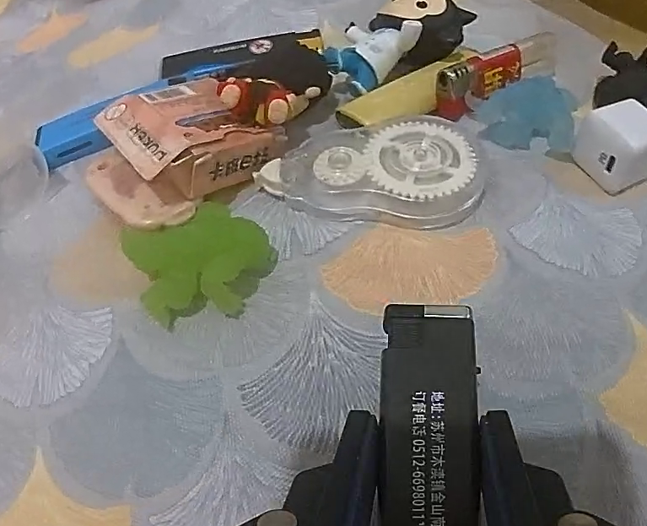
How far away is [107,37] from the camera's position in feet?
0.92

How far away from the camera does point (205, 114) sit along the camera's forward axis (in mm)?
181

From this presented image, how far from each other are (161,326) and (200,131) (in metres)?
0.07

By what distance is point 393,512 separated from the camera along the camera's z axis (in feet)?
0.33

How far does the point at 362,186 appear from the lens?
6.77 inches

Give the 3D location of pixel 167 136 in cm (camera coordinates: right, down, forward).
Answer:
(-5.4, -4.2, 16.7)

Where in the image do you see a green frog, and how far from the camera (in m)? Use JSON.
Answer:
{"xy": [197, 261], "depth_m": 0.152}

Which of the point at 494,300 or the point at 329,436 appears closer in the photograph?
the point at 329,436

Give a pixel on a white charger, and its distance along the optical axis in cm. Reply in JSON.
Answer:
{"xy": [624, 143], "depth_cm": 16.2}

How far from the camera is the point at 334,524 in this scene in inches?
3.12

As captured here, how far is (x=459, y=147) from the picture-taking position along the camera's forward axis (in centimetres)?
18.0

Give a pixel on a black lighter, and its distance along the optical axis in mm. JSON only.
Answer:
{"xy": [428, 406], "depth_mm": 113}

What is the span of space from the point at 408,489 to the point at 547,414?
0.168ft

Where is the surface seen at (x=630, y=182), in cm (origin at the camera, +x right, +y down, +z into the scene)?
(11.9, -3.4, 17.7)

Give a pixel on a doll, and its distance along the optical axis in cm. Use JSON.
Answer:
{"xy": [406, 26], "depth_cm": 20.2}

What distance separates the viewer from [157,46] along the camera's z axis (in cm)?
26.2

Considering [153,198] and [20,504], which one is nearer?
[20,504]

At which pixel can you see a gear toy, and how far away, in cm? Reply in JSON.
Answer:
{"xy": [406, 169], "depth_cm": 17.5}

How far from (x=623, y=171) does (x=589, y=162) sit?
0.054 feet

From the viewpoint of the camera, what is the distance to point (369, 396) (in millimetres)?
138

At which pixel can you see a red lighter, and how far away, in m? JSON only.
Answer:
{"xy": [484, 71], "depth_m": 0.200}

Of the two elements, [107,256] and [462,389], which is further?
[107,256]

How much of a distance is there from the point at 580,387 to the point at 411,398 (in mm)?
56
